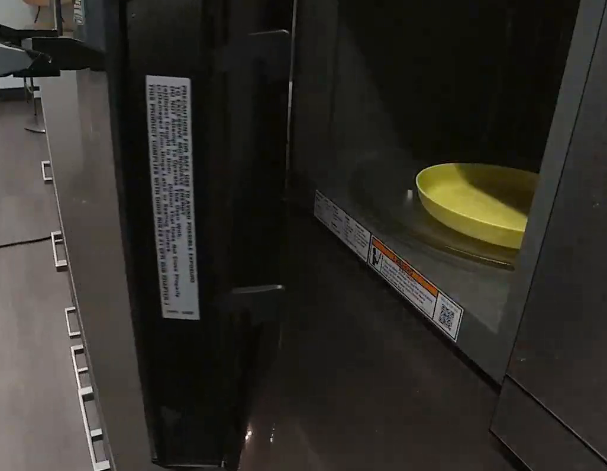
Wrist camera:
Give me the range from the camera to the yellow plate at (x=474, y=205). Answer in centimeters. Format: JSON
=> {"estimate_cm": 50.1}
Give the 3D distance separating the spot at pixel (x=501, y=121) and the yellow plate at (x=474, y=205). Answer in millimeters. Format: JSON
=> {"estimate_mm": 292}
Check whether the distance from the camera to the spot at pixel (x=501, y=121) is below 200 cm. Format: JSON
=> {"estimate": true}
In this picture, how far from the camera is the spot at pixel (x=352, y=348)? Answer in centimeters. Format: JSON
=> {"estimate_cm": 42.0}
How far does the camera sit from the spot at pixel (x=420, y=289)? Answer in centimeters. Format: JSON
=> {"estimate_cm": 43.9}
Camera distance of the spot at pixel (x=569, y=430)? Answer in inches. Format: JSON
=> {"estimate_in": 10.2}
